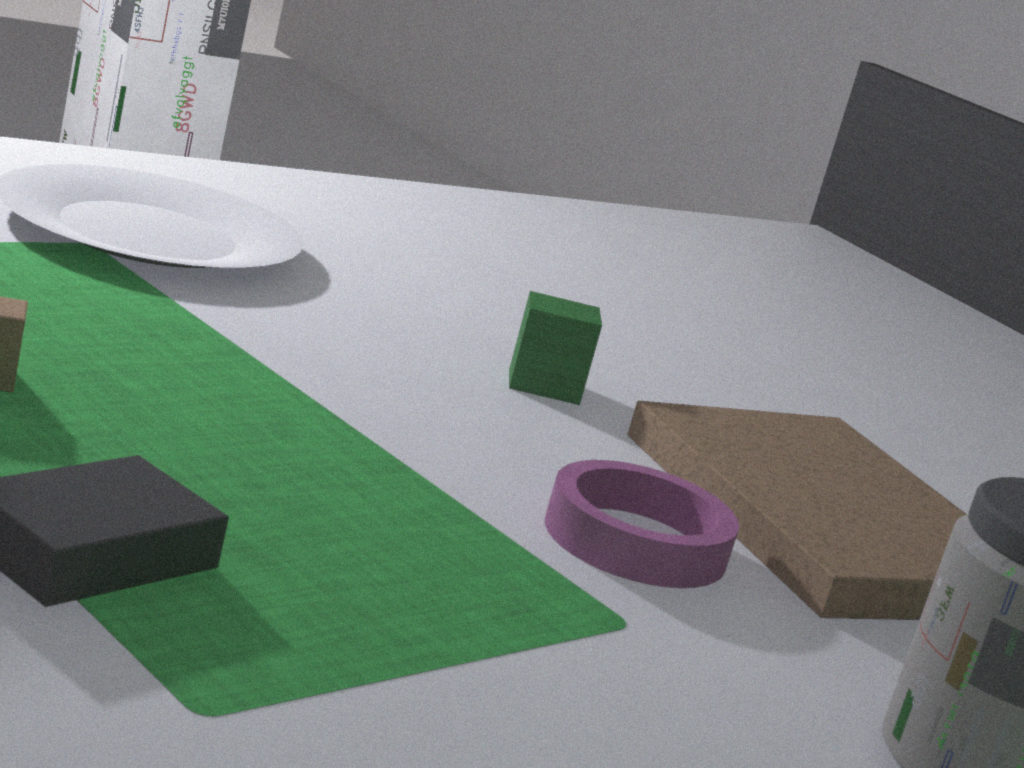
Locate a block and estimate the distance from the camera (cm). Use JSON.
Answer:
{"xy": [555, 348], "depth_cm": 108.1}

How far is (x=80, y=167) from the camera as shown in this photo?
1.256m

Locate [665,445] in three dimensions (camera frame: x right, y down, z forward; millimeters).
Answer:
(89, 36, 1023)

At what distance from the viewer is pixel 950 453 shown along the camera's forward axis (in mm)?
1190

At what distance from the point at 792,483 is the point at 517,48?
3901 millimetres

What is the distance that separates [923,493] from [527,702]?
1.254 feet

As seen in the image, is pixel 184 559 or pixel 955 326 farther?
pixel 955 326

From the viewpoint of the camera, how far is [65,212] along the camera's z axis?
118.6cm

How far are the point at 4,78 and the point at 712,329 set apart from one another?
3.585 m

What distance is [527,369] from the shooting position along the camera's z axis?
1.085 meters

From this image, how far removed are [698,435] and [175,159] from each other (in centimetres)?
57.7

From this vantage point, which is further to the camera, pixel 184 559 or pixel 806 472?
pixel 806 472

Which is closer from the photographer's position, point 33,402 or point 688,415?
point 33,402

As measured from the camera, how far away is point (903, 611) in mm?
903

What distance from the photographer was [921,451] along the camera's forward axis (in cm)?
117.8

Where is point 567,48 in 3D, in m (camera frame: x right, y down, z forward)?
(0.144, -0.872, 4.586)

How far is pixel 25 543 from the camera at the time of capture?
0.706 metres

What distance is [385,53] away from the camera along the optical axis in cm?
530.2
